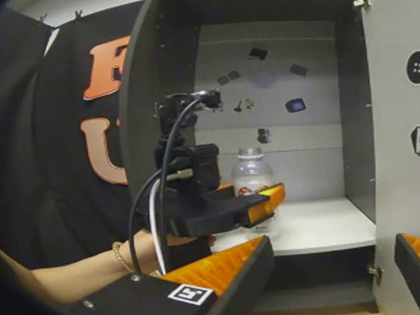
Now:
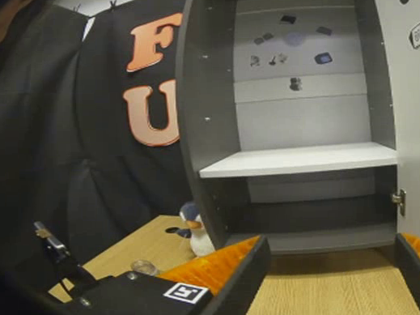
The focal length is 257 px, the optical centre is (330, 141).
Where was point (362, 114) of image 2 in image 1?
[336, 170]
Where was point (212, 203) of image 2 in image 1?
hidden
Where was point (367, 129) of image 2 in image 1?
[341, 186]
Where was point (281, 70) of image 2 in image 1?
[247, 118]
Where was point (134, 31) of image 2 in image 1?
[94, 51]
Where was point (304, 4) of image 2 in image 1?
[278, 34]
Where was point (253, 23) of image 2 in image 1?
[218, 58]
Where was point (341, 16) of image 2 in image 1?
[320, 52]
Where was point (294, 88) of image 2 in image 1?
[262, 140]
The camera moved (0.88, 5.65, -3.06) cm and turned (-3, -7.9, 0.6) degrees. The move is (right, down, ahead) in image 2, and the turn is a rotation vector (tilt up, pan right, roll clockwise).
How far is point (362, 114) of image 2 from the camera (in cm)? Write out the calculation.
In image 1: (336, 170)
Lens distortion: too large to triangulate
Estimated depth ≈ 30.6 cm
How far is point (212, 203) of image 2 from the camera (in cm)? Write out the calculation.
In image 1: hidden, so can't triangulate
Estimated depth ≈ 22.0 cm
